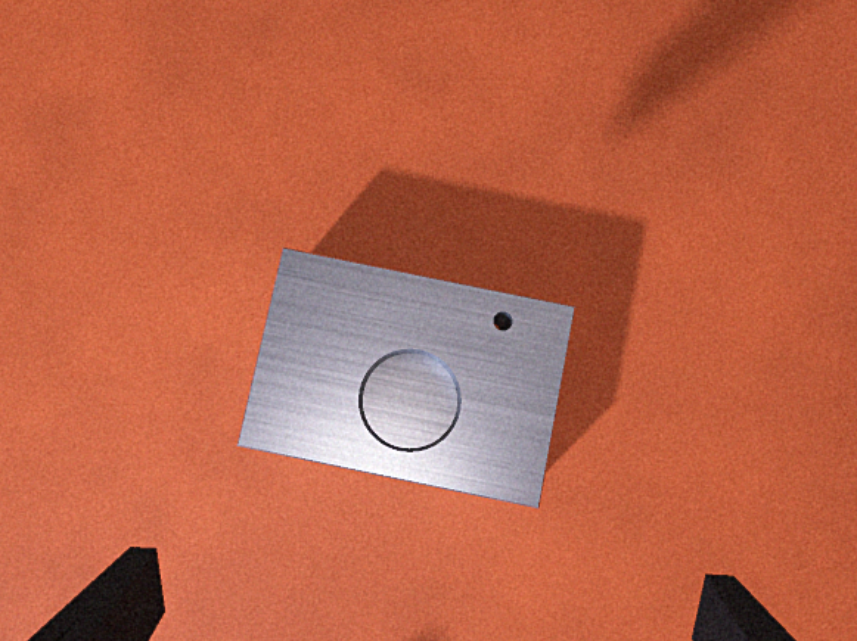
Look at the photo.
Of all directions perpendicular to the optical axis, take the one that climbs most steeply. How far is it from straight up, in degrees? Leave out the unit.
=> 82
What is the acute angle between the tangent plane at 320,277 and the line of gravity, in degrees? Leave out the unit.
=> 90
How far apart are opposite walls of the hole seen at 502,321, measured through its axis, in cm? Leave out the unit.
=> 0.5
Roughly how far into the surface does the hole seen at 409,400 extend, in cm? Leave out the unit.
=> 1.4
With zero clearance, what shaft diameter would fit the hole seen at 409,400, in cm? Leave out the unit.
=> 2.6
